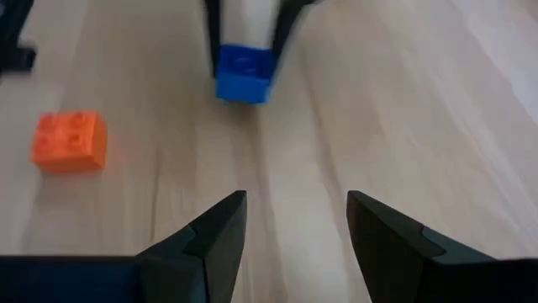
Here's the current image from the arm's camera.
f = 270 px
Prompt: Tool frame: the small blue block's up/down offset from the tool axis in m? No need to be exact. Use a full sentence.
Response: In the gripper's own frame, the small blue block's up/down displacement from the approach line is 0.05m up.

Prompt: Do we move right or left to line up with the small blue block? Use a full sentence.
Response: With respect to the fingers, the small blue block is located on the left.

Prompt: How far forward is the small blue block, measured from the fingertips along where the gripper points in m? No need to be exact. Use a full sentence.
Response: Along where the gripper points, the separation between its tips and the small blue block is 0.08m.

